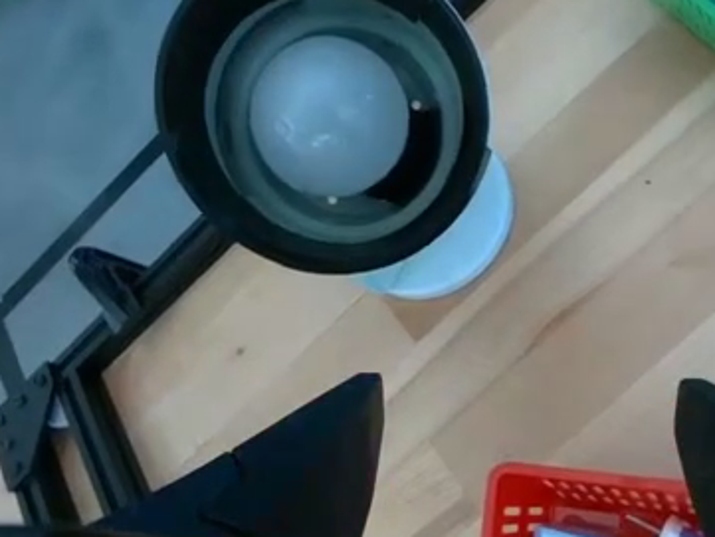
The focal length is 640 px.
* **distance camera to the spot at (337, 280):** 39.6 cm
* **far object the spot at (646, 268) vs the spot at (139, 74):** The spot at (139, 74)
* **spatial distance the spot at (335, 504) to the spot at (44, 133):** 240.0 cm
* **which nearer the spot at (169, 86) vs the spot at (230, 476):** The spot at (230, 476)
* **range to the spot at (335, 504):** 8.2 cm
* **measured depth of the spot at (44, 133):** 223.0 cm
